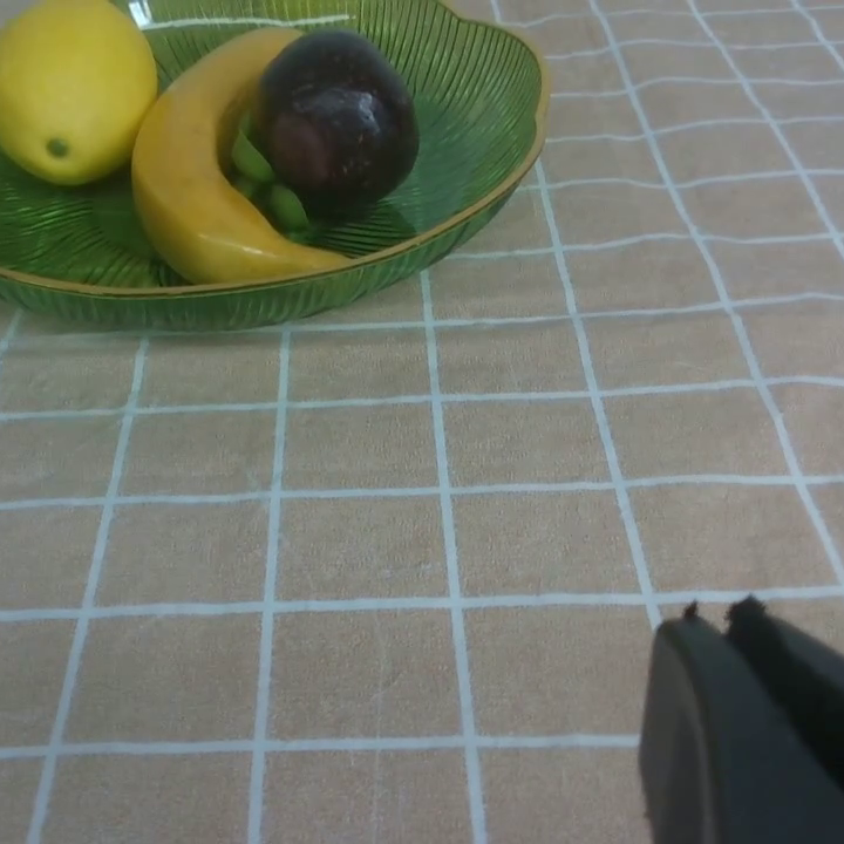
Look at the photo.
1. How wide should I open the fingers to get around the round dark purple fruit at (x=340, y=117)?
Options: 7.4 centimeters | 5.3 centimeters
5.3 centimeters
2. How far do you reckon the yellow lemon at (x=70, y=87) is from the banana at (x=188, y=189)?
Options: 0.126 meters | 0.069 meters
0.069 meters
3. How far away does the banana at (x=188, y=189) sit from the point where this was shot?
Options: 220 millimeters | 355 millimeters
355 millimeters
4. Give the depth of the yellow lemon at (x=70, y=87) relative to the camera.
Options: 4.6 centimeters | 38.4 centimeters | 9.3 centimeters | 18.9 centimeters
38.4 centimeters
